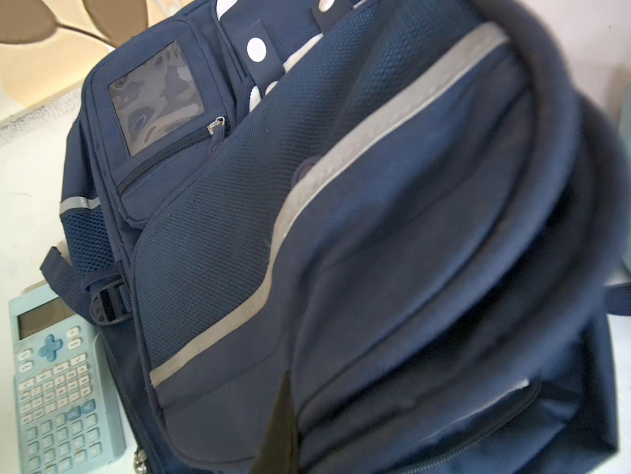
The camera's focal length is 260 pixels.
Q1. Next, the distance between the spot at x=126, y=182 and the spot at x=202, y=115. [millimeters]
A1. 82 millimeters

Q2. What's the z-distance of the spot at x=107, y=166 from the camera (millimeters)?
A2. 220 millimeters

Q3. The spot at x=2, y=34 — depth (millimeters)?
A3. 283 millimeters

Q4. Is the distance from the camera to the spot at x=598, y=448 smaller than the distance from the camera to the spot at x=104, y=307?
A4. yes

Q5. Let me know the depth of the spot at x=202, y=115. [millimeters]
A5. 211 millimeters

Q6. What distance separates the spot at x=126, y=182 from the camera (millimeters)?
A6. 214 millimeters

